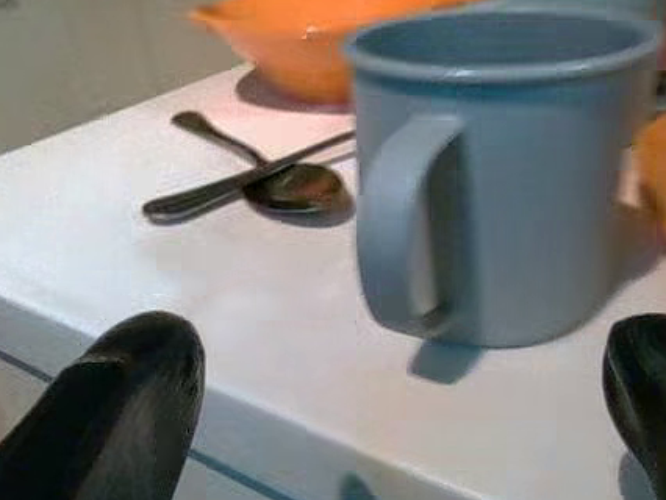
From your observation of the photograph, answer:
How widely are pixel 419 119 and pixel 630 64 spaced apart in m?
0.053

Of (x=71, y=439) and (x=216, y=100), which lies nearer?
(x=71, y=439)

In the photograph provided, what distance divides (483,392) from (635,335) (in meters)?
0.081

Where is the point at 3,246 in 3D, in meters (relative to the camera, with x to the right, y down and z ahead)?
(-0.138, -0.001, 0.270)

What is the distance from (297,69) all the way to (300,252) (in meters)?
0.166

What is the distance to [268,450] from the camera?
0.573 feet

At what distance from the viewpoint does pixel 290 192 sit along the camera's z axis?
277 mm

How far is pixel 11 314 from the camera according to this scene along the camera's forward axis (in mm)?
235

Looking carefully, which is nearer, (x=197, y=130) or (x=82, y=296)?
(x=82, y=296)

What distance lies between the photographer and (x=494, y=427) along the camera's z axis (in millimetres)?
155

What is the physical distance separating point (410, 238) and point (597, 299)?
0.273 feet

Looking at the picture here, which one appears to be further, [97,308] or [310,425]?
[97,308]

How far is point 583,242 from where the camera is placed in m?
0.170

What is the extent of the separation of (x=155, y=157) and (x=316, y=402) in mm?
220

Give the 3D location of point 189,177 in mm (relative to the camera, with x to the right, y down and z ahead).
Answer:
(-71, -36, 319)

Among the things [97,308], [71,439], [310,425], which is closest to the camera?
[71,439]

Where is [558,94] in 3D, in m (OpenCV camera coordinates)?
(0.051, -0.035, 0.143)

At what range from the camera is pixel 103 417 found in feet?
0.225

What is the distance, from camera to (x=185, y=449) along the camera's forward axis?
0.094 meters

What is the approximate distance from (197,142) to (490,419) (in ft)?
0.840

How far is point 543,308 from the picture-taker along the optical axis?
175 millimetres

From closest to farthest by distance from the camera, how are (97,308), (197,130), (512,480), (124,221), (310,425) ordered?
(512,480) → (310,425) → (97,308) → (124,221) → (197,130)

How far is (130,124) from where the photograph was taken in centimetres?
40.2
